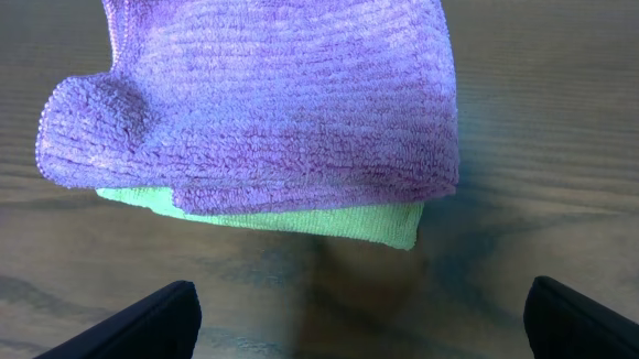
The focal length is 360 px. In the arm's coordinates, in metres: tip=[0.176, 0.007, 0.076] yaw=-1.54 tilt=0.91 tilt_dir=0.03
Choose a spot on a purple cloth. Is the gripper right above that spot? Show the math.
Purple cloth: at (270, 104)
Spot straight below the gripper: (352, 319)
Offset right in the picture ≈ -0.035 m
Offset up in the picture ≈ 0.080 m
Picture right, in the arm's axes = (cos(yaw), sin(yaw)) = (cos(-1.54), sin(-1.54)) = (0.031, -1.000)
Picture up, in the arm's axes = (-sin(yaw), cos(yaw)) = (1.000, 0.031)
Move = offset right × picture right + offset up × picture up = -0.035 × (0.031, -1.000) + 0.080 × (1.000, 0.031) = (0.079, 0.037) m
Target = tip + move = (0.176, 0.007) + (0.079, 0.037) = (0.255, 0.044) m
Distance to move = √(0.079² + 0.037²) = 0.087 m
Lined up (within 0.02 m)? 0.087 ≥ 0.02, so no
